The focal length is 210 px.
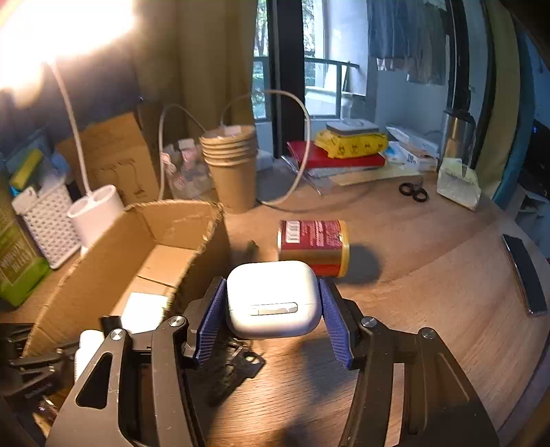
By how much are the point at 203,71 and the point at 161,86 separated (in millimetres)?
82

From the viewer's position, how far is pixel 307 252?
0.178 meters

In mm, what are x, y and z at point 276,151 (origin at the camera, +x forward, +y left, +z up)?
(550, -12, 198)

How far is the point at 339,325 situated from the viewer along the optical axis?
0.077 meters

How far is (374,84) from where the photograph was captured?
168.6 centimetres

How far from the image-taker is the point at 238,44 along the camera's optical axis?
0.272 meters

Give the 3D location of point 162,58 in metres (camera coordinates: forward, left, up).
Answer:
(0.250, 0.195, 0.294)

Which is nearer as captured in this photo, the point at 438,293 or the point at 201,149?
the point at 438,293

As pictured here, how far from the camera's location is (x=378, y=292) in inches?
7.40

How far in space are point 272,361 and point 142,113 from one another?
1.046ft

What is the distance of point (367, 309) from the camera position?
175 millimetres

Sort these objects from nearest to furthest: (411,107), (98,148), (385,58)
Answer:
(98,148)
(385,58)
(411,107)

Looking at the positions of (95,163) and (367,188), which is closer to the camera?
(95,163)

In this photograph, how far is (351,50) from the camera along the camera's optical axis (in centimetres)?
159.3

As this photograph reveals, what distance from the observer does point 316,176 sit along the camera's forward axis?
1.216ft

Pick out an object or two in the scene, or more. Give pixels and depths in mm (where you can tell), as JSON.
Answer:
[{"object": "yellow pack", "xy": [343, 151], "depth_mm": 348}, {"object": "box", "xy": [113, 261], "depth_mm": 183}, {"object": "dark phone", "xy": [524, 275]}, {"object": "wooden table", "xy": [429, 309], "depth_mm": 160}, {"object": "red tin", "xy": [312, 248], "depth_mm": 178}]

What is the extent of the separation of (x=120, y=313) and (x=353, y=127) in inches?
17.59

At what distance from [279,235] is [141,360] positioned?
0.146 metres
